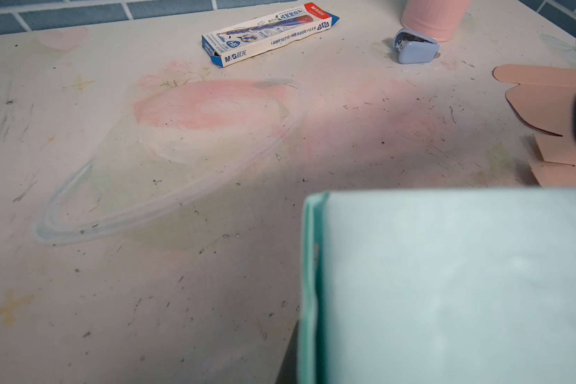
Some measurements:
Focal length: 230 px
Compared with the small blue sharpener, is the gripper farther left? yep
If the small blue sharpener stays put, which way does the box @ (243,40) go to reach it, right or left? right
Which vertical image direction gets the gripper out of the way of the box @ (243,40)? down
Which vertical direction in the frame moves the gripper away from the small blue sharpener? down
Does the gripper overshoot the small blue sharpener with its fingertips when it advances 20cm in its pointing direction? nope
